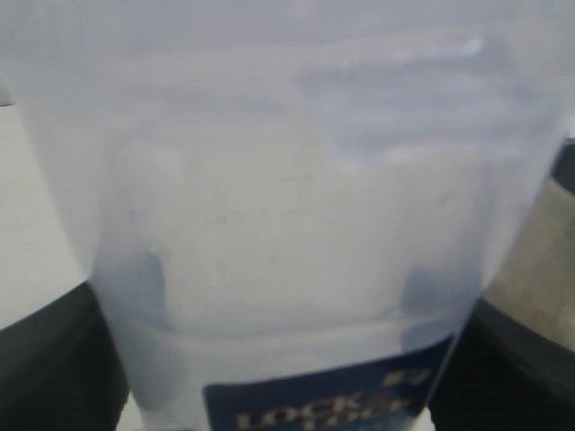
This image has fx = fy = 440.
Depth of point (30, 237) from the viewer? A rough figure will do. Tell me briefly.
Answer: About 10 inches.
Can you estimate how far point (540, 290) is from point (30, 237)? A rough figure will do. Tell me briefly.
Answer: approx 10 inches
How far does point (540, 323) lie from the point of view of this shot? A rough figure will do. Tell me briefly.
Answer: Roughly 8 inches from the viewpoint.
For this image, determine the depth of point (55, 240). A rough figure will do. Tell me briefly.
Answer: Point (55, 240) sits about 10 inches away.
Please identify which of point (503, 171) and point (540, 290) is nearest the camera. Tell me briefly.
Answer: Point (540, 290) is in front.
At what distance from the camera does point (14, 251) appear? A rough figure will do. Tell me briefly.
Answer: Around 9 inches.
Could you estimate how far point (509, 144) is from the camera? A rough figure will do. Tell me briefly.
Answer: Looks like 11 inches.
